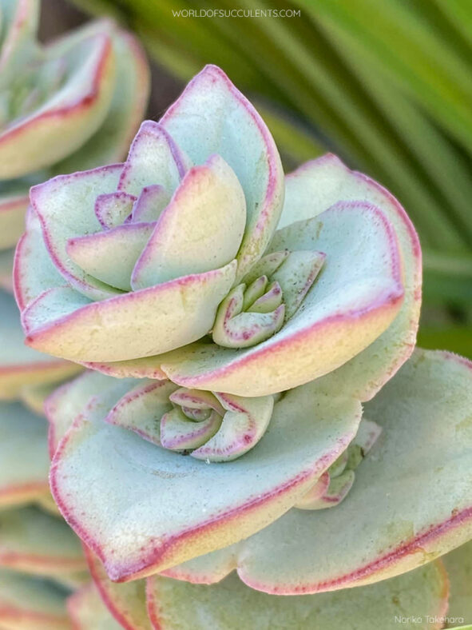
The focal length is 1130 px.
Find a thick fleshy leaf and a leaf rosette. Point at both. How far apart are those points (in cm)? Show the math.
Thick fleshy leaf: pixel (189, 489), depth ≈ 20.9 cm
Leaf rosette: pixel (220, 258), depth ≈ 20.7 cm
Gap across the image ≈ 4.3 cm
Depth gap = 20.9 − 20.7 = 0.2 cm
Total distance = √(gap across the image² + depth gap²) = √(4.3² + 0.2²) = 4.3 cm
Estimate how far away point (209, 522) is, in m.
0.197
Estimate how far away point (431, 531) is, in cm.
21.3
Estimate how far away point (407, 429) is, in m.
0.239
